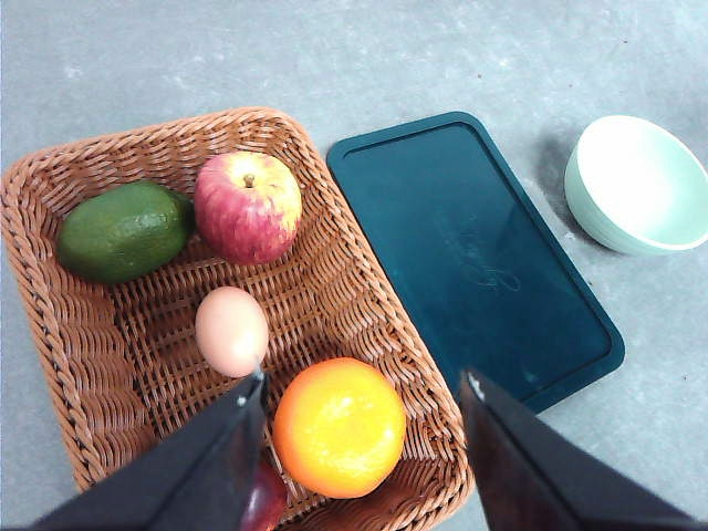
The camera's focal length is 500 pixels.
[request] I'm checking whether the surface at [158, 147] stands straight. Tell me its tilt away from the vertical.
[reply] 17°
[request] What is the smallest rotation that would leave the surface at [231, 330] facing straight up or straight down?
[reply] 4°
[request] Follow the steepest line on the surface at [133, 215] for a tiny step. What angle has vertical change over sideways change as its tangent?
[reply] 20°
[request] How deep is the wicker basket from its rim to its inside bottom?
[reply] 56 millimeters
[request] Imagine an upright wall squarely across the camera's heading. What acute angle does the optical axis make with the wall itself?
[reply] 28°
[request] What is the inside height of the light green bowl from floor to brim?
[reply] 41 millimeters
